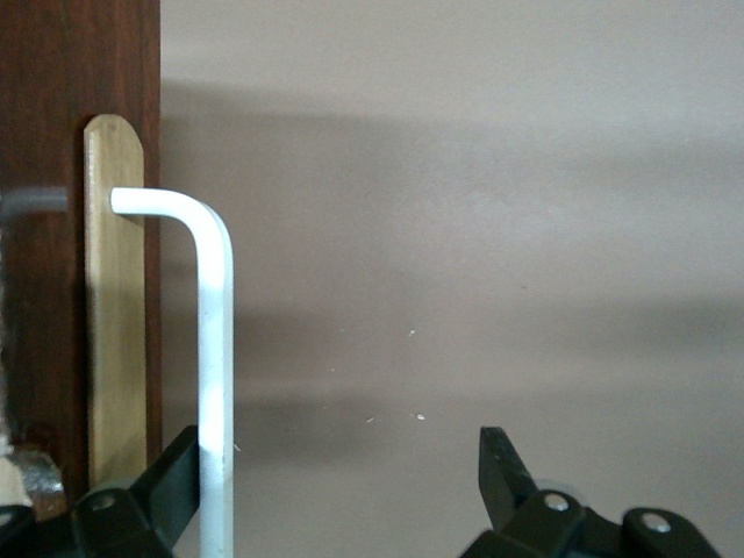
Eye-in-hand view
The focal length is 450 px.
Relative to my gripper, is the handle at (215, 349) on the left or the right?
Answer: left
